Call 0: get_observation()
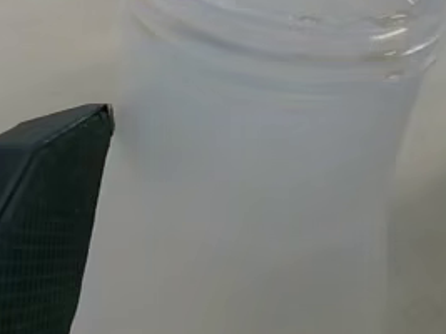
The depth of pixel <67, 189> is 8.4cm.
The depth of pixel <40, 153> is 7.7cm.
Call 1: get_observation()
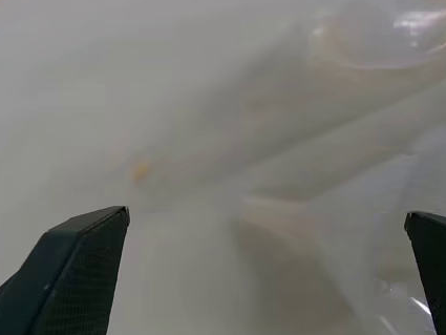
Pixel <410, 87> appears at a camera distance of 17.9cm.
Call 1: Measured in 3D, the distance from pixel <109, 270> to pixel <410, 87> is 15.1cm.
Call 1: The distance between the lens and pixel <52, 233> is 7.5cm.
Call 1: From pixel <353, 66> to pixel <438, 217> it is 12.7cm.
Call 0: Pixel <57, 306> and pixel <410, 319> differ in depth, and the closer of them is pixel <57, 306>.
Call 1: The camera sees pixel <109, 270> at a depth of 8.6cm.
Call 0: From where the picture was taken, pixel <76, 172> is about 8.7cm away.
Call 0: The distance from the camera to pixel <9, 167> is 7.4cm.
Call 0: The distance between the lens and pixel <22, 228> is 7.1cm.
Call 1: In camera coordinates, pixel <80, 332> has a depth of 7.0cm.
